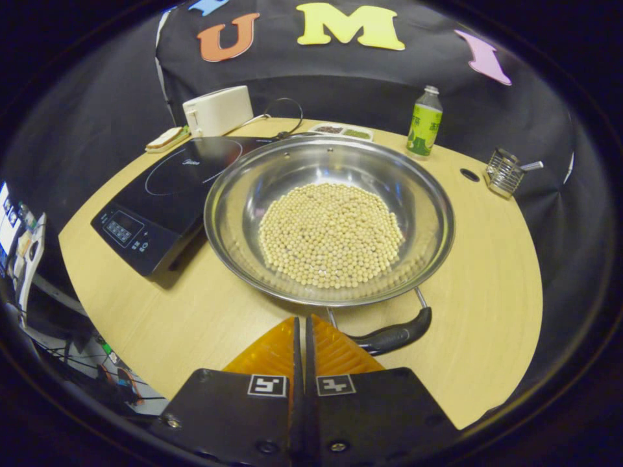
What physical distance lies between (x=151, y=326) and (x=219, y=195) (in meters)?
0.204

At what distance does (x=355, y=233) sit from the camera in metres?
0.249

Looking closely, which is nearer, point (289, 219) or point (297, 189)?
point (289, 219)

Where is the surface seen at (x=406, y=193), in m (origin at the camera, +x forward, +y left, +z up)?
(0.256, -0.128, 0.061)

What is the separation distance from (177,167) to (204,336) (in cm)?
32.9

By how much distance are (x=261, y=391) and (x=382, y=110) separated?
0.799 meters

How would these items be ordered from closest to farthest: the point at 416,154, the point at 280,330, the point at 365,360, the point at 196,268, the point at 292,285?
the point at 365,360, the point at 280,330, the point at 292,285, the point at 196,268, the point at 416,154

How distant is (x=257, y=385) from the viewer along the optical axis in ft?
0.193

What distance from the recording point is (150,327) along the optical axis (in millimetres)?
172

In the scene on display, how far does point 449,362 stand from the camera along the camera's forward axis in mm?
149

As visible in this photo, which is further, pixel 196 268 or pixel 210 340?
pixel 196 268

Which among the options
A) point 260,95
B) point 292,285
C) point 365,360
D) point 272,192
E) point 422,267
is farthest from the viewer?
point 260,95

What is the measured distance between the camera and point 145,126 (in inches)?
23.94

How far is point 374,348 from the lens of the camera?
12.5cm

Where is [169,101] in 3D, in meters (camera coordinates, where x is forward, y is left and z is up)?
(0.668, 0.710, 0.785)

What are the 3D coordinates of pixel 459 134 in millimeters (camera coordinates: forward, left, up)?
(509, -519, 391)

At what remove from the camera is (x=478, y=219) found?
292 millimetres

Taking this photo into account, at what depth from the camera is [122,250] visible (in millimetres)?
184

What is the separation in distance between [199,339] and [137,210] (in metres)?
0.230

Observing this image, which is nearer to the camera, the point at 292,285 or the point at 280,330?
the point at 280,330

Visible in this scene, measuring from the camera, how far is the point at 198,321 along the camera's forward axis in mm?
189

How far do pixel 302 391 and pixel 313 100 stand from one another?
32.91 inches

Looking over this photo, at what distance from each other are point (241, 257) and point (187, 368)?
0.516ft
